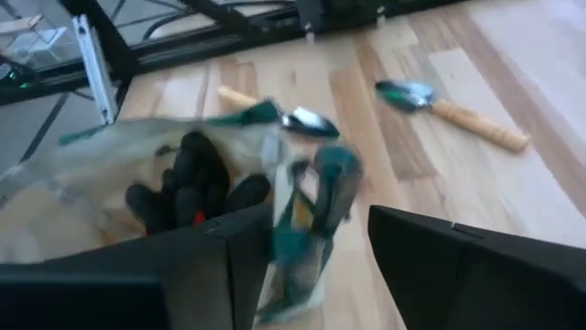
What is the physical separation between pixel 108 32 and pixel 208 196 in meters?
0.404

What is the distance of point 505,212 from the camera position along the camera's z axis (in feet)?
0.836

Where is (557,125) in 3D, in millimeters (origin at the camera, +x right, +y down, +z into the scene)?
(262, -42, 294)

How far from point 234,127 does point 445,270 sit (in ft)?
0.458

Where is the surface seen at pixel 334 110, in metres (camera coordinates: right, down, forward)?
(0.050, -0.070, 0.367)

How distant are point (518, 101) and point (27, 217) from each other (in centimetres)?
44.7

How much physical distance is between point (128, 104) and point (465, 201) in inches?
18.64

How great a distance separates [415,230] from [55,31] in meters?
3.250

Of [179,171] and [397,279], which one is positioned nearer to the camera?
[397,279]

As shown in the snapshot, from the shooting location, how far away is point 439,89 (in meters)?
0.353

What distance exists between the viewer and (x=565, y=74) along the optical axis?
1.074ft

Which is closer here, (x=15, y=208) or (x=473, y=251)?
(x=473, y=251)

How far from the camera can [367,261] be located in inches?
10.00

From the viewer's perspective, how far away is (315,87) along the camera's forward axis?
1.311ft

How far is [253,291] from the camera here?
0.080m

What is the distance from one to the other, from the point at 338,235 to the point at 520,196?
0.536 feet

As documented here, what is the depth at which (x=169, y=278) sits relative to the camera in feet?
0.120

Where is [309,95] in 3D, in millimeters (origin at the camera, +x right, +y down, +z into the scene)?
(20, -94, 392)

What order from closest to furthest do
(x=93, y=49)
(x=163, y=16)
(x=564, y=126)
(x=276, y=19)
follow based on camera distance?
1. (x=564, y=126)
2. (x=93, y=49)
3. (x=276, y=19)
4. (x=163, y=16)

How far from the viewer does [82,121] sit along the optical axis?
0.465m

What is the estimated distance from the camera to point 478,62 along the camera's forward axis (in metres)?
0.366

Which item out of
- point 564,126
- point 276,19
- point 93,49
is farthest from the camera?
point 276,19

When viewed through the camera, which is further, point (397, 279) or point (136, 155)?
point (136, 155)
